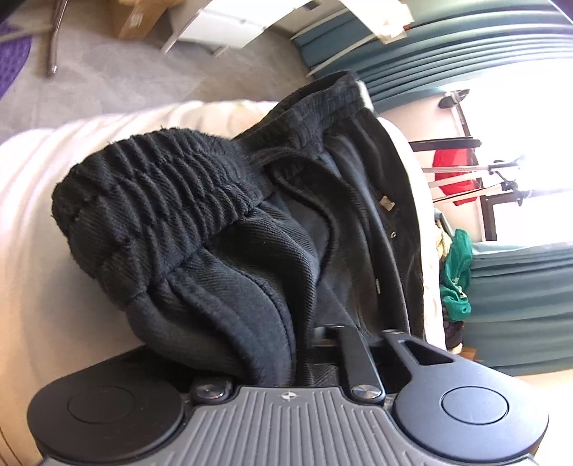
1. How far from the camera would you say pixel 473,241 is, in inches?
65.4 in.
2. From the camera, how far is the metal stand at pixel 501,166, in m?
0.965 m.
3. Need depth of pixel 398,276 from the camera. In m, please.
0.305 m.
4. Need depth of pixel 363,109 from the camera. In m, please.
0.295 m.
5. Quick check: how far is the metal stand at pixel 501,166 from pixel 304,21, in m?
1.585 m.
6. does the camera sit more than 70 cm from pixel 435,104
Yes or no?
Yes.
